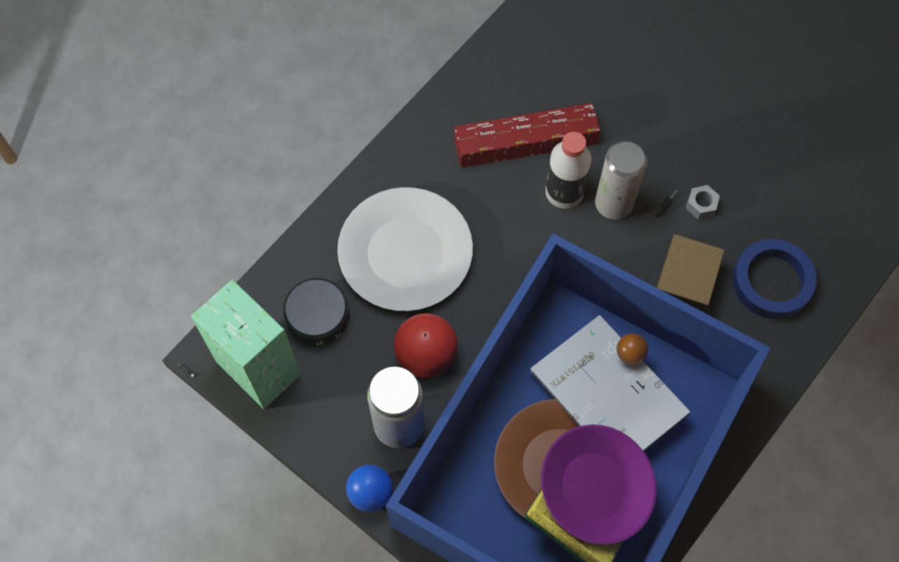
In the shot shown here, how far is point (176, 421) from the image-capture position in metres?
2.434

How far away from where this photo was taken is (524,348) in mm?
1583

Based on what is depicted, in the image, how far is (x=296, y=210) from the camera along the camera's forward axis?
2.615 metres

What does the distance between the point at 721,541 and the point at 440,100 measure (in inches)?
44.03

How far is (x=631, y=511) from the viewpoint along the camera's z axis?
56.81 inches

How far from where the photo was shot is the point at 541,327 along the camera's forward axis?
159.4 cm

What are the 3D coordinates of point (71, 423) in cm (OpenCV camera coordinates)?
(-76.3, 28.7, 243.2)

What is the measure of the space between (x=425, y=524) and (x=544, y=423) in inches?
9.33

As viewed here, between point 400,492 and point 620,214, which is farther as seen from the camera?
point 620,214

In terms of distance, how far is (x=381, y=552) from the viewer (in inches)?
91.85

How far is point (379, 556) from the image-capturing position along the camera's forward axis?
233.0 cm

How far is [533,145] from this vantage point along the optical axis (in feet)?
5.467

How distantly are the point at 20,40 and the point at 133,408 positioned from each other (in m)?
0.948

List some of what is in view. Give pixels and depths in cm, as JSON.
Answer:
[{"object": "plate", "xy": [404, 249], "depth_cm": 163.7}, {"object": "jar", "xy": [396, 407], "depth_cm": 140.2}]

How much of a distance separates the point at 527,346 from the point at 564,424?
0.116 m

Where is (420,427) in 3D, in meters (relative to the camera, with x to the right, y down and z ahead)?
(-0.036, 0.182, 1.501)

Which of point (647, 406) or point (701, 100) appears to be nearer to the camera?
point (647, 406)
